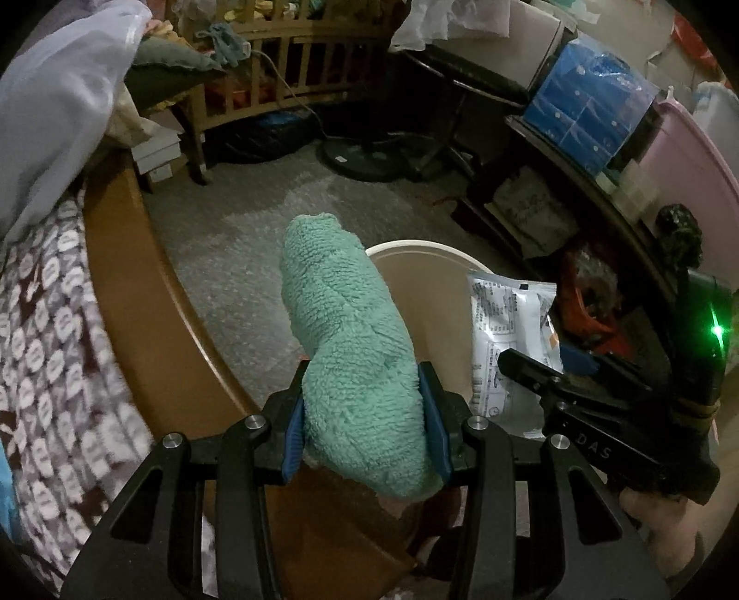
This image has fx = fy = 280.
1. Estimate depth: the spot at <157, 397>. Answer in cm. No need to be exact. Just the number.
13
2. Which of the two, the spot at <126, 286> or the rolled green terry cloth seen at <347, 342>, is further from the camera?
spot at <126, 286>
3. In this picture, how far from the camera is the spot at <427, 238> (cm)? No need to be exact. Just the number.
88
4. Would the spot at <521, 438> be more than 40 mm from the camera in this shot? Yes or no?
Yes.
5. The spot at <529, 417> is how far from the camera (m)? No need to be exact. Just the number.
0.15
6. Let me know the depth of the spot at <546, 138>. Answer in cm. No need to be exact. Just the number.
56
